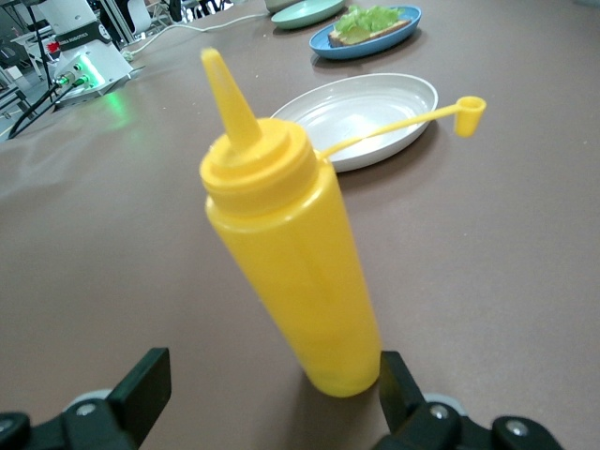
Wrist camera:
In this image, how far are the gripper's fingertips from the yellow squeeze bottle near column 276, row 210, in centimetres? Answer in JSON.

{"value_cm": 8.6}

